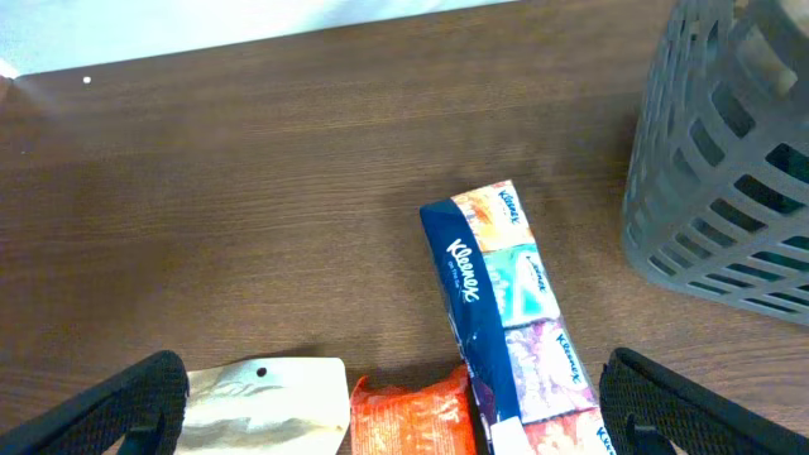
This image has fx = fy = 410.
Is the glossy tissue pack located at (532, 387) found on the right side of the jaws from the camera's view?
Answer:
yes
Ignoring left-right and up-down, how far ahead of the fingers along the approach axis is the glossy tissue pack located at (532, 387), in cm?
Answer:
10.6 centimetres
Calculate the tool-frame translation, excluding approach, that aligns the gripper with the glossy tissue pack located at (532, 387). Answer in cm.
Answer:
7.6 centimetres right, 11.9 centimetres down
